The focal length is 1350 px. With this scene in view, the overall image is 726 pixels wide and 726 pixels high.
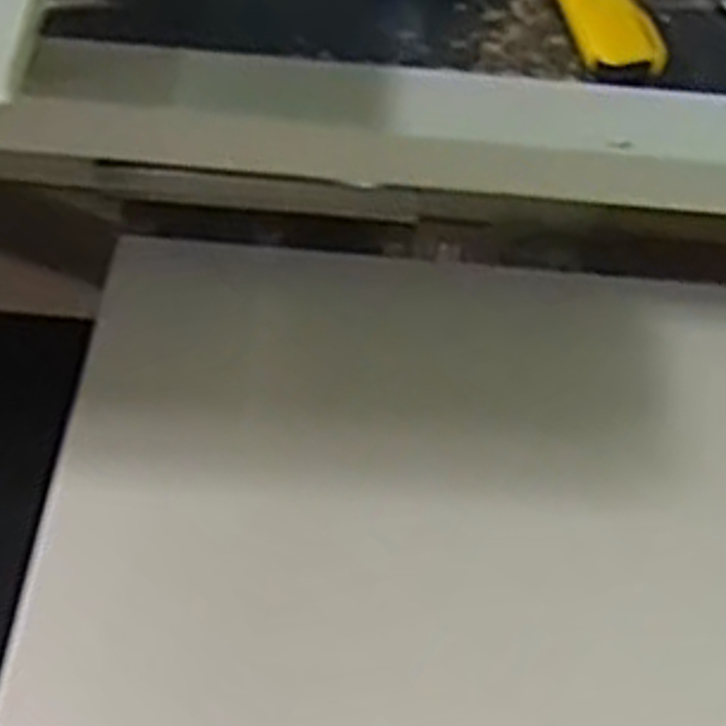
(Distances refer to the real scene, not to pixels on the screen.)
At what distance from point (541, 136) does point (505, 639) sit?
21.3 centimetres

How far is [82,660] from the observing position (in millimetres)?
542

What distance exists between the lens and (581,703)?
571 mm

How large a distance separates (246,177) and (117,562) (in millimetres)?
174

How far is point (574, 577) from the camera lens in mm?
584

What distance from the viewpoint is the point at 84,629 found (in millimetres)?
546

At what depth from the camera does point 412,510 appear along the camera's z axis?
59.3cm

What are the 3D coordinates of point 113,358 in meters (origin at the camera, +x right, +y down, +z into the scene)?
(-0.113, -0.002, 0.614)

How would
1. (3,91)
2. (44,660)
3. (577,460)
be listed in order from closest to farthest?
(3,91), (44,660), (577,460)

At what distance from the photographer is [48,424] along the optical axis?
0.602m

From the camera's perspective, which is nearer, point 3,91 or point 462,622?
point 3,91

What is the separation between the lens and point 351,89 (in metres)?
0.569

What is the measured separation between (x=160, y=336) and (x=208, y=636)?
14.1 centimetres

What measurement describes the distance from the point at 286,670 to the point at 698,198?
26.1cm

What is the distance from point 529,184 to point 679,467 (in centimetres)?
14.4

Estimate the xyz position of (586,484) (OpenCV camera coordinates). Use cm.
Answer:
(9.8, 5.3, 59.3)

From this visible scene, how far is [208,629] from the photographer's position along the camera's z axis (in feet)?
1.852

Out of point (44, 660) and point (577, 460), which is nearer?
point (44, 660)

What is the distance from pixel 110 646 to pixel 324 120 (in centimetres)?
23.5

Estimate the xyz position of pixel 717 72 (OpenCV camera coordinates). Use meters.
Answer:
(0.152, -0.124, 0.577)

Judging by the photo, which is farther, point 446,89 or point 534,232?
point 534,232

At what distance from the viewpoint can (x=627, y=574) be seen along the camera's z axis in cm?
58.4

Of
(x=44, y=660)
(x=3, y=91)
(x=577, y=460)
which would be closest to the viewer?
(x=3, y=91)
